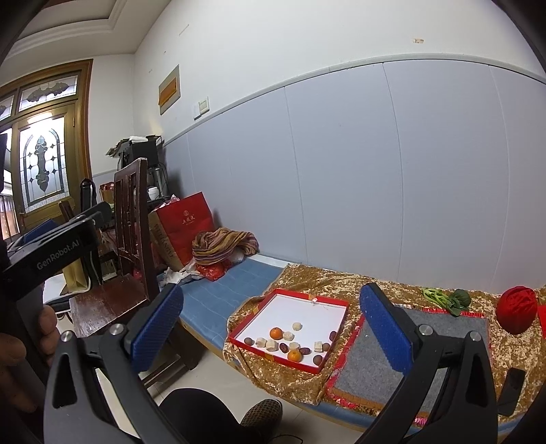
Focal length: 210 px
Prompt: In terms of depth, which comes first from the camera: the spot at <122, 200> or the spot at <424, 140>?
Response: The spot at <424, 140>, it seems.

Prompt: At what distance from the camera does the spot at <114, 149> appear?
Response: I'd estimate 1.288 meters.

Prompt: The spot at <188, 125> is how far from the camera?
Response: That's 1.151 meters.

